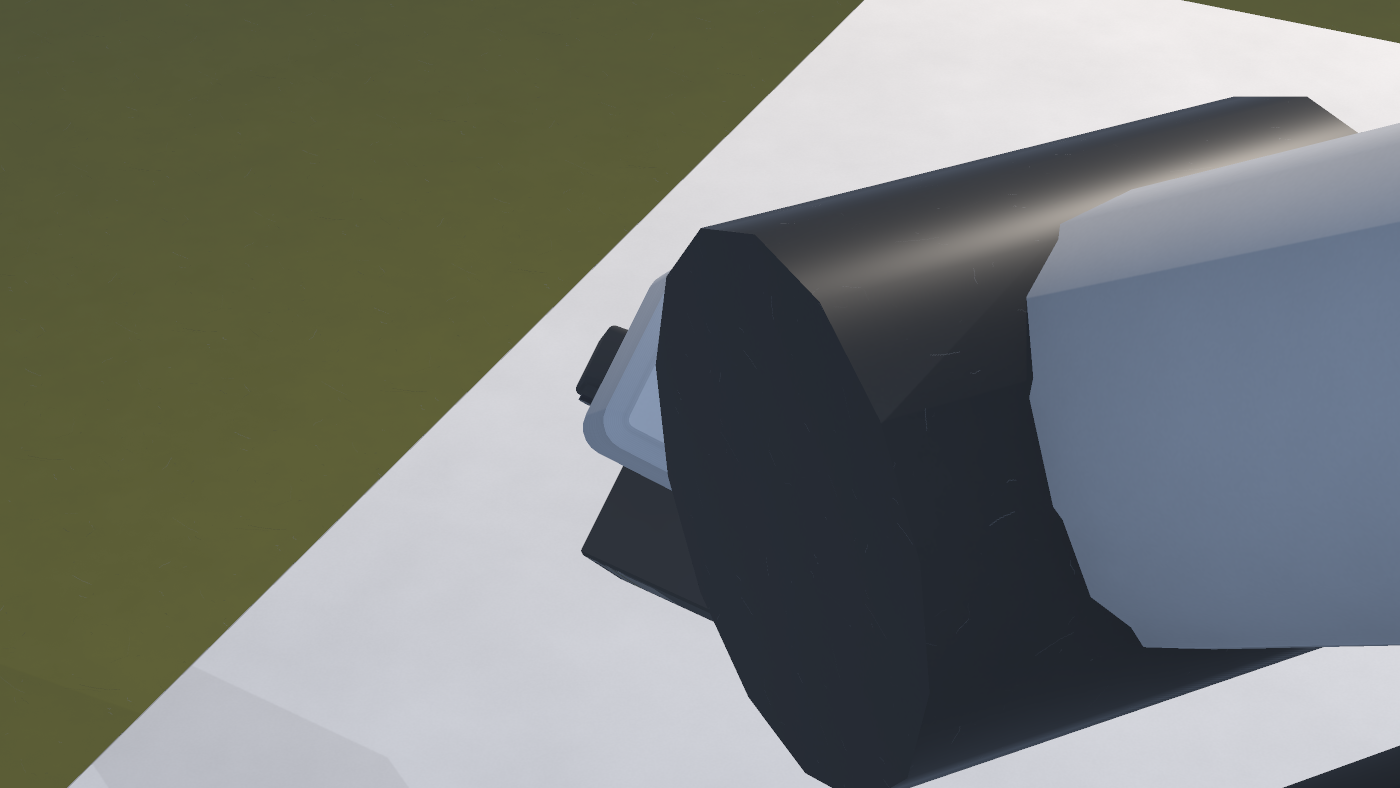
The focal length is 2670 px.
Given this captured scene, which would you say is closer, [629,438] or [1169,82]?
[629,438]

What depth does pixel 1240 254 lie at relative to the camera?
1.261 feet

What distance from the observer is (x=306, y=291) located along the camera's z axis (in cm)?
231.0

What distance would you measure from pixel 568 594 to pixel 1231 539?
0.494 metres

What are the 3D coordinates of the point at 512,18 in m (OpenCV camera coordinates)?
(-0.193, -0.387, 2.752)

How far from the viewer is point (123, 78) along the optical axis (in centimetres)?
264.4

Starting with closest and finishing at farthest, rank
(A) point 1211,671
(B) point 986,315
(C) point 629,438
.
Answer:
(B) point 986,315, (A) point 1211,671, (C) point 629,438

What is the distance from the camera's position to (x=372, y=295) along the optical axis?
2.305 meters

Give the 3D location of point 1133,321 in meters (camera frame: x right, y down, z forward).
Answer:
(0.065, -0.011, 0.401)

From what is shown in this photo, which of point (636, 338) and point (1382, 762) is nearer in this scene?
point (1382, 762)

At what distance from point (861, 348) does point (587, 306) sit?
601 mm

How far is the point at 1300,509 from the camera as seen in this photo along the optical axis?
374 millimetres

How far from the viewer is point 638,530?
27.99 inches

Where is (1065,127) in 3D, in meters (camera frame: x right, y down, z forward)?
(0.155, -0.113, 1.129)

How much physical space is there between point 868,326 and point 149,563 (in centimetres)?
163.9

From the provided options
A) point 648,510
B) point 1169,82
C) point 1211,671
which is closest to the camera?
point 1211,671

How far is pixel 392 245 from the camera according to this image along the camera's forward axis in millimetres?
2374

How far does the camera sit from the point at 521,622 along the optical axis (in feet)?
2.805

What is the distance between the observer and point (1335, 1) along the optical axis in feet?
9.113

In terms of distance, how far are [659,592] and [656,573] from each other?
0.010m

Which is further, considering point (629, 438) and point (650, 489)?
point (650, 489)

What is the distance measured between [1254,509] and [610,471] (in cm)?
55.3
